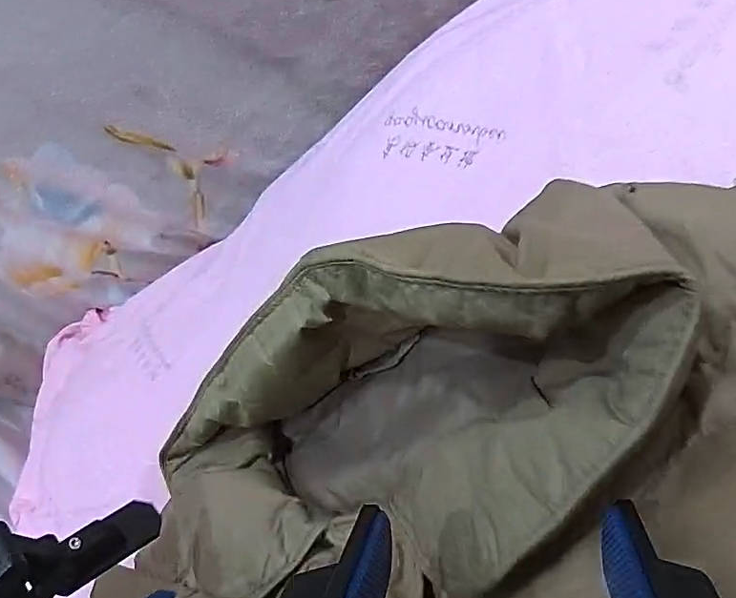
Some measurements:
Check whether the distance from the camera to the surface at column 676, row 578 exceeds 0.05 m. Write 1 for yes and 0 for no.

1

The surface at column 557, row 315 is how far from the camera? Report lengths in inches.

About 5.2 in from the camera.

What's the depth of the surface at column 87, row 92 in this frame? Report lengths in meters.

0.439 m from the camera.

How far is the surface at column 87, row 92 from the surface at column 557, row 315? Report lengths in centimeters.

Looks like 45.6 cm.

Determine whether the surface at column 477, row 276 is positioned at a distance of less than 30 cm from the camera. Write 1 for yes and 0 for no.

1

